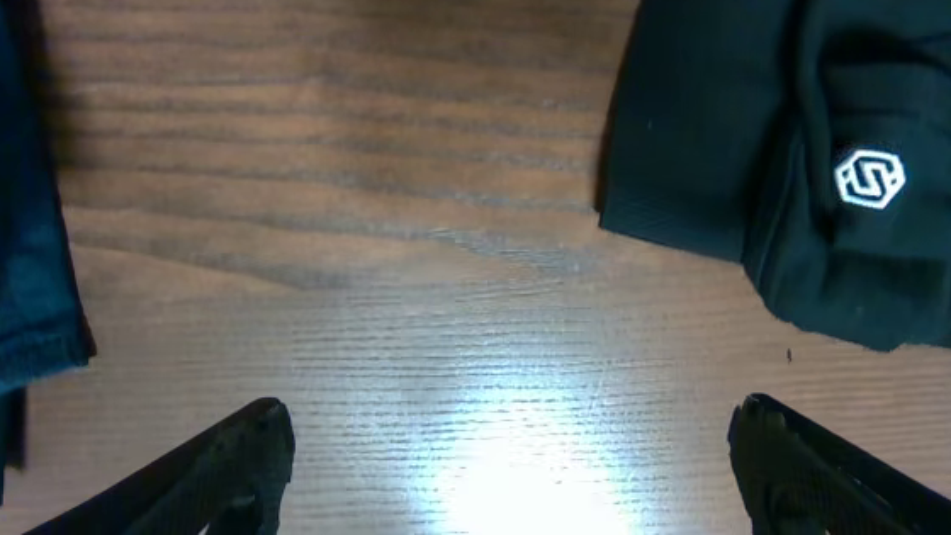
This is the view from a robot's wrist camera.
To set a sponge in the same half of the image as the white logo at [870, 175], should the robot put it in the right or left half?
(A) right
(B) left
A

If I poke the white logo on its left side, will it slide toward the centre of the photo?
(A) no
(B) yes
A

